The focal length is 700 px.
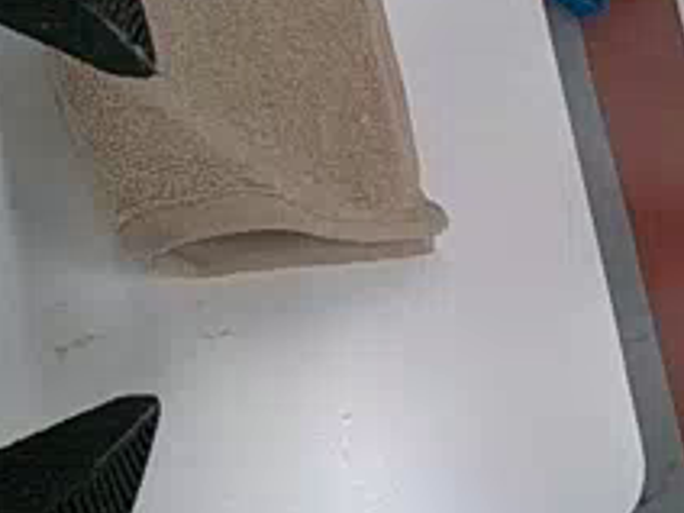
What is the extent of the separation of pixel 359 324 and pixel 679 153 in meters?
2.455

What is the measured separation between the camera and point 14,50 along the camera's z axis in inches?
9.84

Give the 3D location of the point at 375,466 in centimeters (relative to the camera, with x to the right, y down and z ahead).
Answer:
(1.5, 8.8, 29.6)

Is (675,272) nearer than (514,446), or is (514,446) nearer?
(514,446)

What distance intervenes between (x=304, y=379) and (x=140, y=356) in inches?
2.64

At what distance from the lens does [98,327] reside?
242 millimetres

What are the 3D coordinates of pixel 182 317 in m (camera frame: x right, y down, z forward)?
(-0.056, 0.022, 0.261)

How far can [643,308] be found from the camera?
201.1 cm

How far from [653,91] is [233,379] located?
249.7 cm

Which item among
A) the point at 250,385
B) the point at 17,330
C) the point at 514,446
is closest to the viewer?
the point at 17,330

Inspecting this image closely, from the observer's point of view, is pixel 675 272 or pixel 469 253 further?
pixel 675 272

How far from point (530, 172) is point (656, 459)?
176.5 cm

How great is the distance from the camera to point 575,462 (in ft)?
1.231

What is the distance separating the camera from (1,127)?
24.1cm

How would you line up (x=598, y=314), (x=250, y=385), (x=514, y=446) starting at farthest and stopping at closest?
(x=598, y=314)
(x=514, y=446)
(x=250, y=385)

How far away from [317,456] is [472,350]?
0.342ft

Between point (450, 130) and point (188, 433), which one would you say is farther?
point (450, 130)

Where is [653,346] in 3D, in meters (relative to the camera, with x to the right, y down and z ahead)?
(0.928, 0.271, 2.000)

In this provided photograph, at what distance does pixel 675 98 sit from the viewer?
2.501 meters

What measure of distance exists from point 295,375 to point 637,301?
1931 millimetres

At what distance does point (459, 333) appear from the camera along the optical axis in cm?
34.4

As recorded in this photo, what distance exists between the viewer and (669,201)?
7.447 ft

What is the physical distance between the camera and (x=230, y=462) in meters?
0.259
